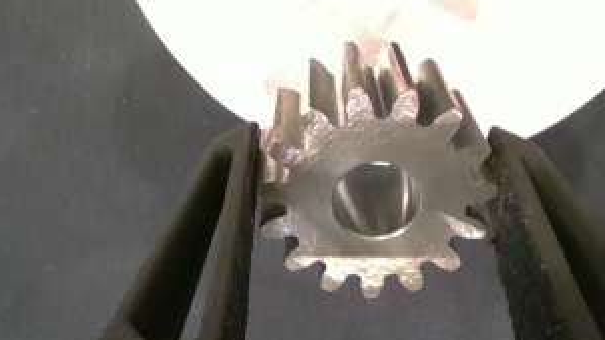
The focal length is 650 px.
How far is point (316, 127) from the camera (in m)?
0.106
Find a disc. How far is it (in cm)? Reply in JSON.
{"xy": [531, 27], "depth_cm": 15.7}
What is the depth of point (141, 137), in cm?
17.0
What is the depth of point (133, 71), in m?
0.163
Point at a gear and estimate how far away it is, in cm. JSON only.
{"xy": [348, 190], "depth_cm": 11.7}
